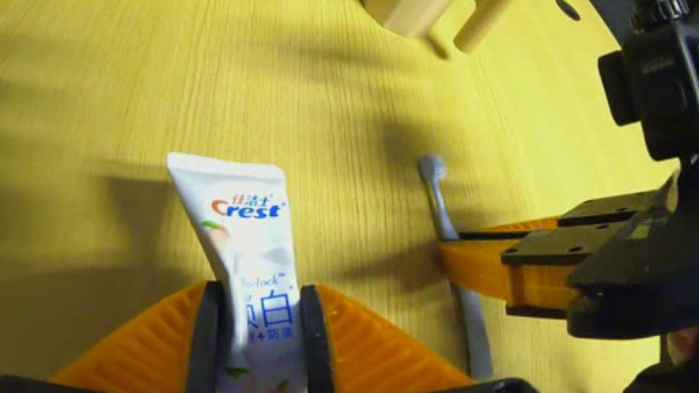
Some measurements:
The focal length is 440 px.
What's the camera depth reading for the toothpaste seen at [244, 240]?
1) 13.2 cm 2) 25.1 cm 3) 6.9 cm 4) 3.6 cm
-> 1) 13.2 cm
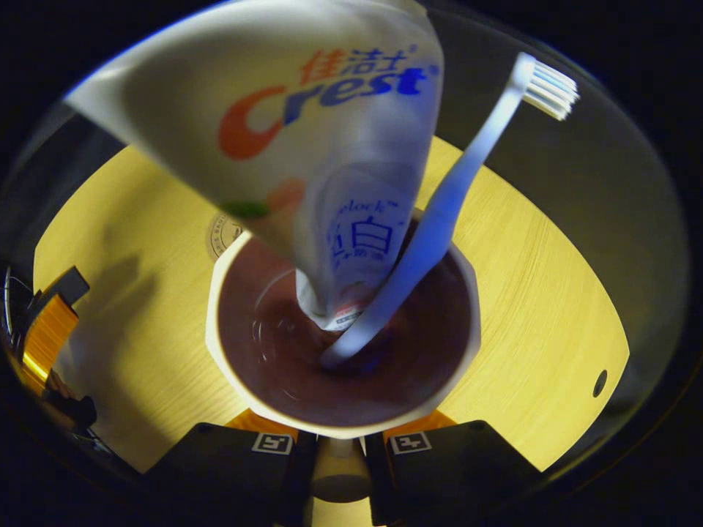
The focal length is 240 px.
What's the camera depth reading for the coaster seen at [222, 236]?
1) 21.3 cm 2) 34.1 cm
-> 1) 21.3 cm
